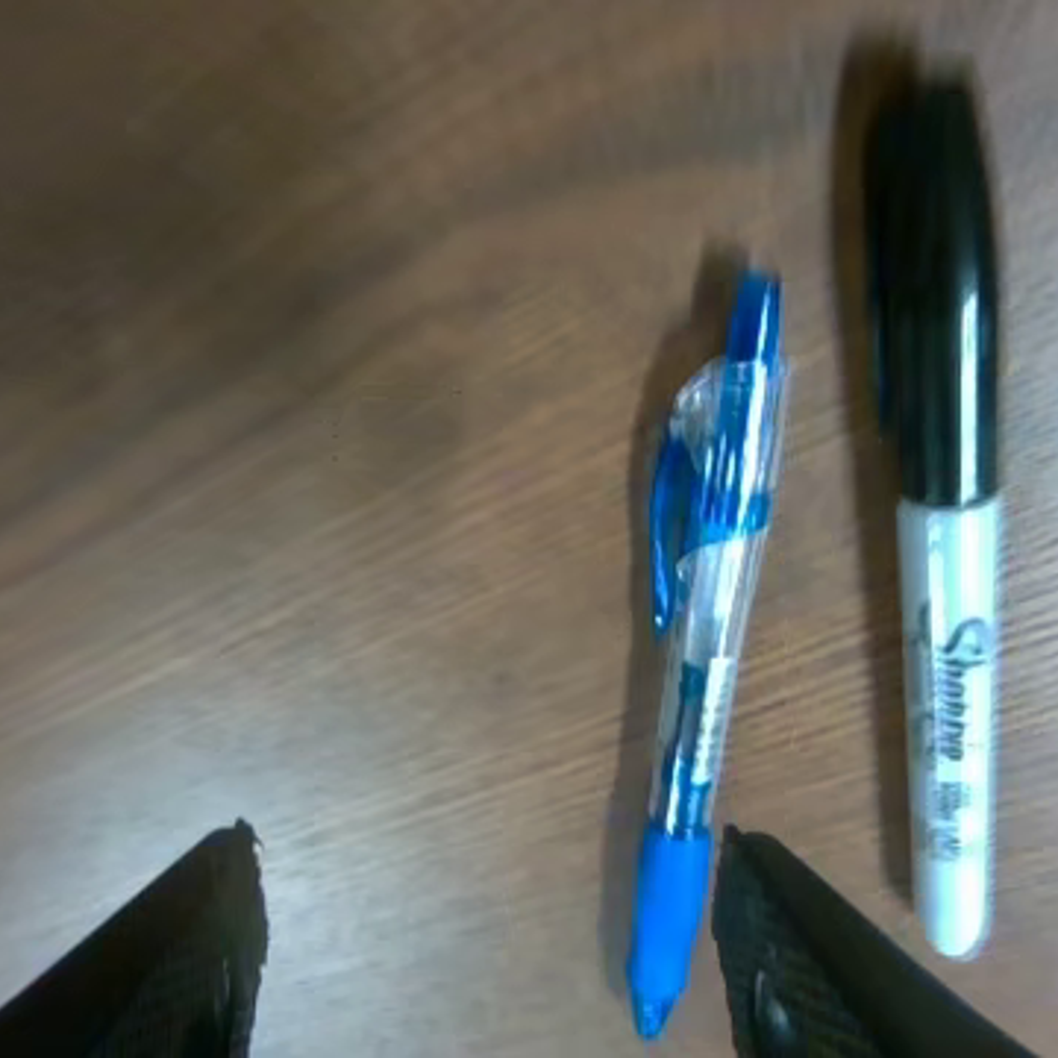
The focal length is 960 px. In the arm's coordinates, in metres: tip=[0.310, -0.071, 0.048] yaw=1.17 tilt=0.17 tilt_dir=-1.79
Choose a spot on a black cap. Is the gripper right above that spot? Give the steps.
Black cap: at (924, 180)
Going straight down, the gripper lands at: (562, 580)
Gap right in the picture ≈ 0.041 m
Gap up in the picture ≈ 0.061 m
Picture right, in the arm's axes = (cos(yaw), sin(yaw)) = (cos(1.17), sin(1.17)) = (0.390, 0.921)
Picture up, in the arm's axes = (-sin(yaw), cos(yaw)) = (-0.921, 0.390)
Move = gap right × picture right + gap up × picture up = 0.041 × (0.390, 0.921) + 0.061 × (-0.921, 0.390) = (-0.040, 0.062) m
Target = tip + move = (0.310, -0.071) + (-0.040, 0.062) = (0.270, -0.009) m
Distance to move = √((-0.040)² + 0.062²) = 0.074 m
Lined up (within 0.02 m)? 0.074 ≥ 0.02, so no
